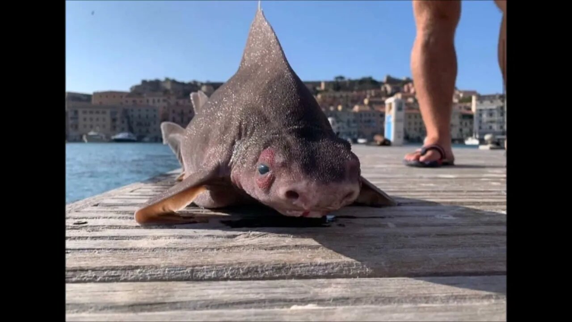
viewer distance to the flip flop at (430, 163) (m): 1.53
